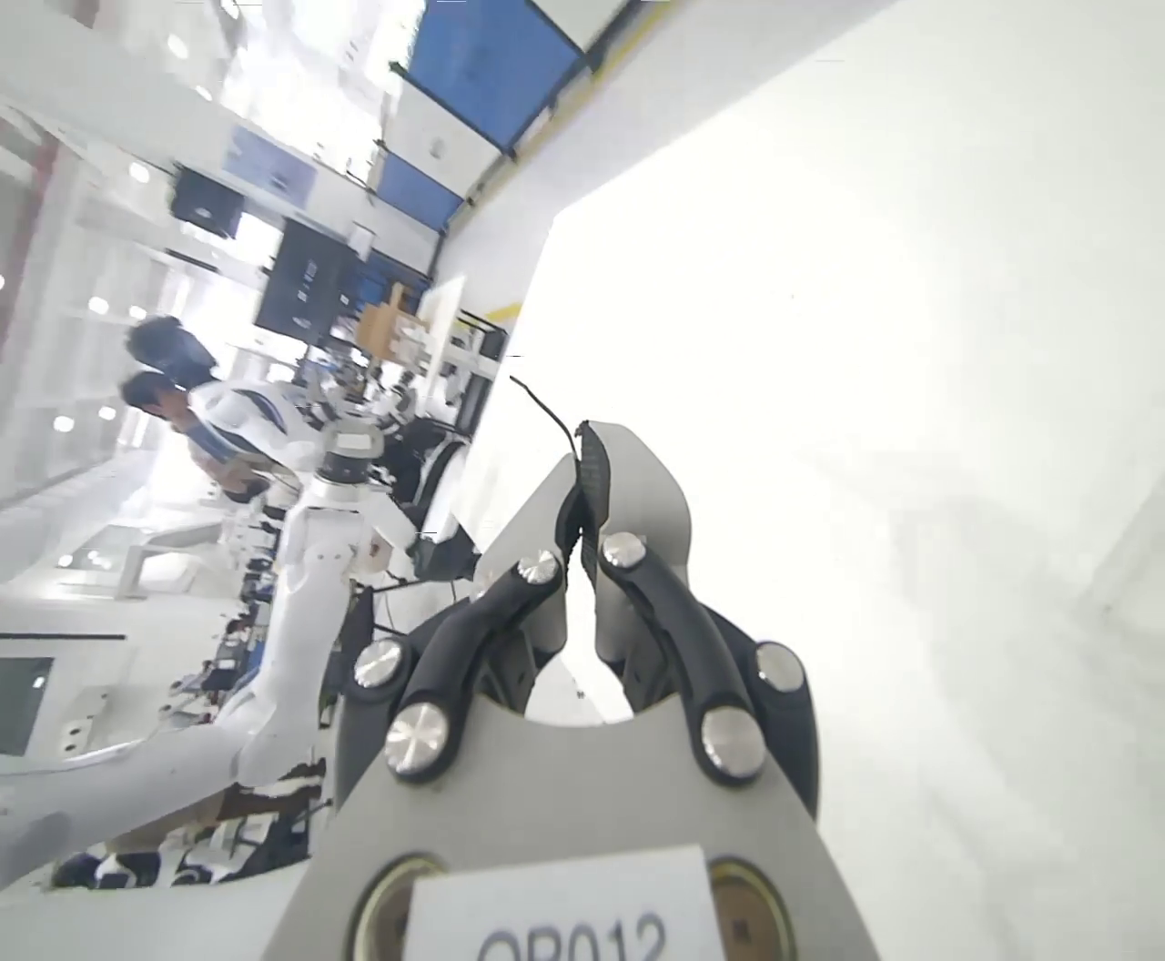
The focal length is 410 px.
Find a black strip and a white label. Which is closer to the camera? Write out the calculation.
Black strip: pixel (459, 118), depth ≈ 324.8 cm
White label: pixel (644, 905), depth ≈ 4.2 cm
Comparison: 4.2 < 324.8
Closer to the camera: white label
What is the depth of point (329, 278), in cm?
323.2
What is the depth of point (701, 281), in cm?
38.9
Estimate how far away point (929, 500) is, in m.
0.21
